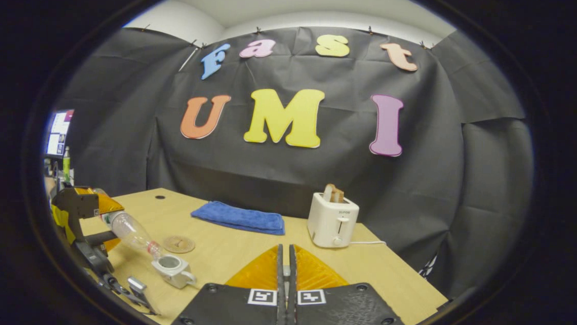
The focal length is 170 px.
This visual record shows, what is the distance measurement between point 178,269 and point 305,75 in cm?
89.7

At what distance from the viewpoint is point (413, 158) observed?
1.841 feet

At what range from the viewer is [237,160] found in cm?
76.5

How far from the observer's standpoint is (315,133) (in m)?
0.69

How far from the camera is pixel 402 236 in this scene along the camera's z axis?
21.92 inches

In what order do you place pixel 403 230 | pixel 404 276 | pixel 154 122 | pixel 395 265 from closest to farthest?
pixel 404 276 → pixel 395 265 → pixel 403 230 → pixel 154 122

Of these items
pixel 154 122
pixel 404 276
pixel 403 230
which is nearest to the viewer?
pixel 404 276

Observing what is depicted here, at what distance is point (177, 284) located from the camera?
0.552 ft

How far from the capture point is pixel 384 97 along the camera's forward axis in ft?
1.96

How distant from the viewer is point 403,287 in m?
0.21

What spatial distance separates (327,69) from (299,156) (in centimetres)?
50.6

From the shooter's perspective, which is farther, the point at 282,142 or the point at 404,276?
the point at 282,142

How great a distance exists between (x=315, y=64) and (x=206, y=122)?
651mm

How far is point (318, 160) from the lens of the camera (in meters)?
0.68

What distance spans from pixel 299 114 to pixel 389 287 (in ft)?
2.45

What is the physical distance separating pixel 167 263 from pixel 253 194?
0.57 metres

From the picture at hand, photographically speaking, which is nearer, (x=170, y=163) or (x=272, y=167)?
(x=272, y=167)

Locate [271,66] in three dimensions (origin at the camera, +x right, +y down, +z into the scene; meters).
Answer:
(-0.080, -0.573, 0.749)

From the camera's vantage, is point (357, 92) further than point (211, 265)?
Yes

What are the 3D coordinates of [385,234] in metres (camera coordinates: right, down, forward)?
(0.434, 0.339, 0.592)

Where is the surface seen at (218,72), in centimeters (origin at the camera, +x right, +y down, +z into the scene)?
(-40.6, -63.6, 83.1)

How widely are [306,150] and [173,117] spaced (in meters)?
0.85

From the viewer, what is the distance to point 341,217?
0.44 metres
